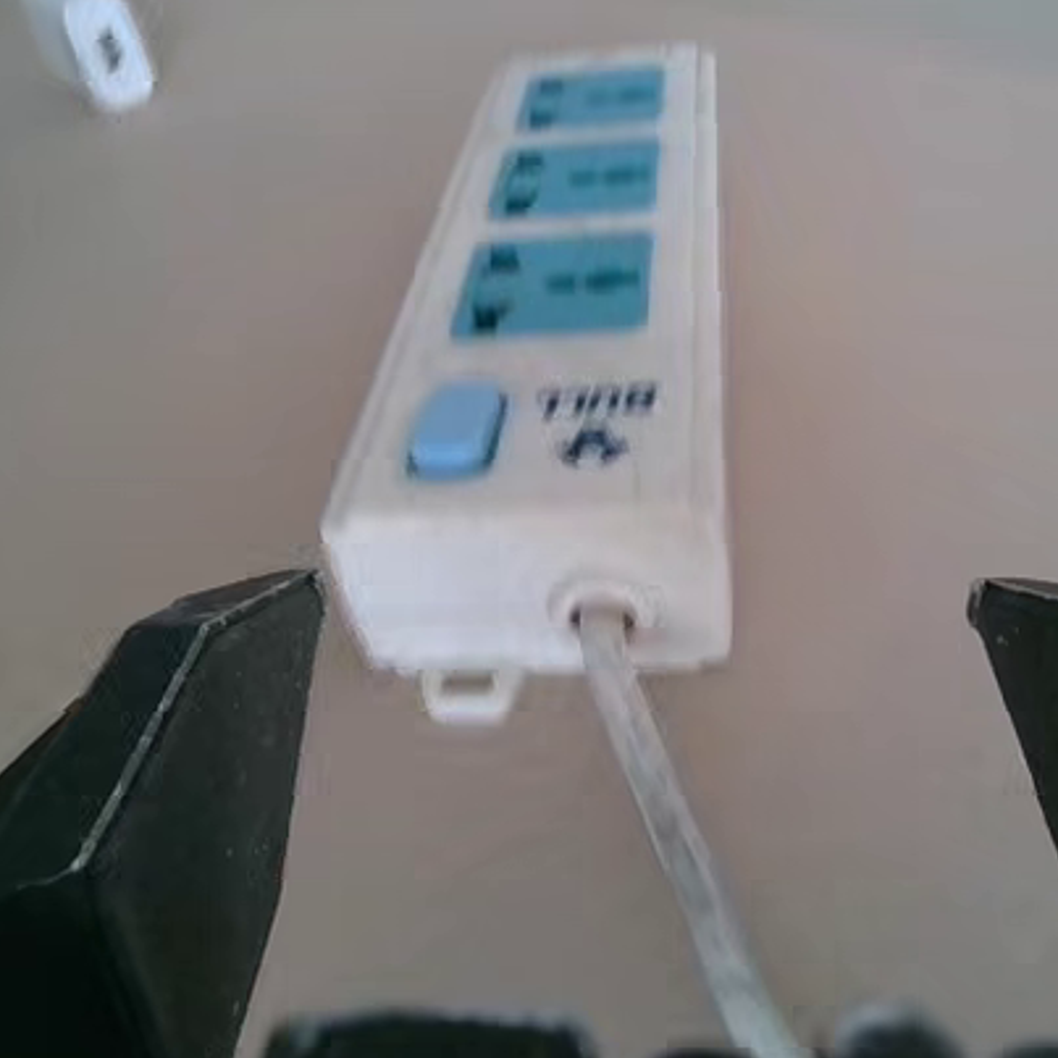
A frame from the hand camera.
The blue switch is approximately 14 mm in width.
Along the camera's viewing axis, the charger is 350 mm out.
